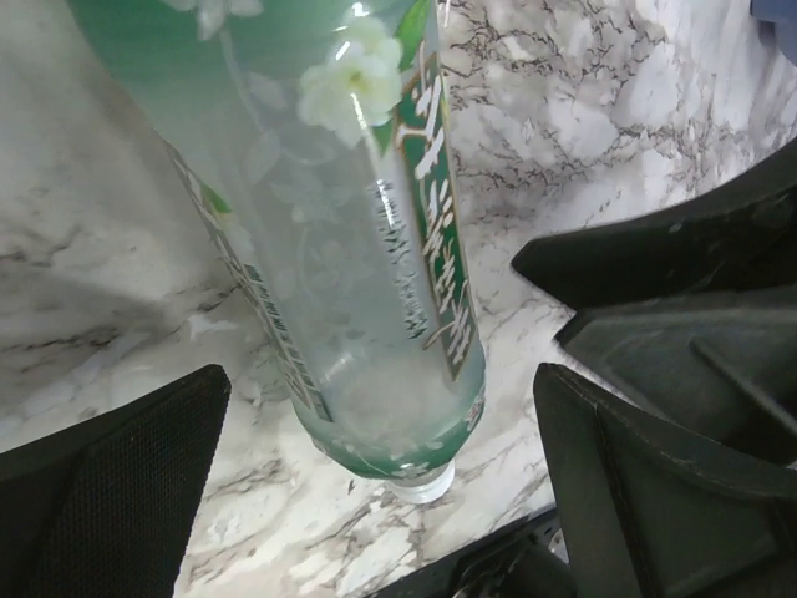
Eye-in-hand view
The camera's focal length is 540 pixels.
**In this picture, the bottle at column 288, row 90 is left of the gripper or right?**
left

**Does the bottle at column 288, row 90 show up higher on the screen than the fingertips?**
yes

